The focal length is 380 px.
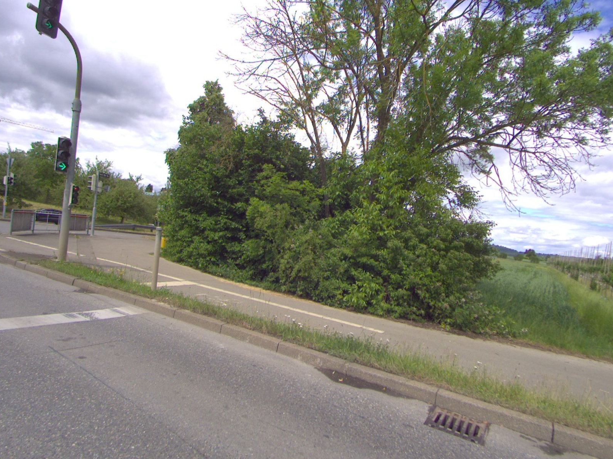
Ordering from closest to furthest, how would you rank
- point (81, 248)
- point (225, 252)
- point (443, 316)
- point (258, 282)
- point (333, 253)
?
point (443, 316) → point (333, 253) → point (258, 282) → point (225, 252) → point (81, 248)

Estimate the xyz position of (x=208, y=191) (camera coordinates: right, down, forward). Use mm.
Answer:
(-3493, -1295, 13427)

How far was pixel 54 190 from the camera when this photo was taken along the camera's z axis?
49.4 m

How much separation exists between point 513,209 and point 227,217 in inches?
345

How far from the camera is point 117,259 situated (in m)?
12.9

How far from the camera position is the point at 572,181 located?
8.54 metres

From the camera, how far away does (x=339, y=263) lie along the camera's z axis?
1057cm

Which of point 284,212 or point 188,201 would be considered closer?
point 284,212

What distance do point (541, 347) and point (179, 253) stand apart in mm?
12607

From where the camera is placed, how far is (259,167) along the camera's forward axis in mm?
13585

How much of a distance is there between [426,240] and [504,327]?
289 centimetres

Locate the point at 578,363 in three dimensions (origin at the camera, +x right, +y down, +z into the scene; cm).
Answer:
(579, 275, 812)

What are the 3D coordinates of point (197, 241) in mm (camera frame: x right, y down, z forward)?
(-3867, 428, 13318)

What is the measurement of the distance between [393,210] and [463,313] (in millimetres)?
3759

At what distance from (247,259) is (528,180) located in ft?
29.5

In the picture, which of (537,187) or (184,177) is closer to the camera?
(537,187)

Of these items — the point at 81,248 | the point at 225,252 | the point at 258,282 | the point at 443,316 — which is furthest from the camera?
the point at 81,248

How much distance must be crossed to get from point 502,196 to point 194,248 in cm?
982

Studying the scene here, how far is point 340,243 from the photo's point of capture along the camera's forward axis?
11.2 metres

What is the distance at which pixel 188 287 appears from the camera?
9.62 meters

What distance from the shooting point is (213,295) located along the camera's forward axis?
909 centimetres

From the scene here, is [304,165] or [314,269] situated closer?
[314,269]

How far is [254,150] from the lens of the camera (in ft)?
43.7
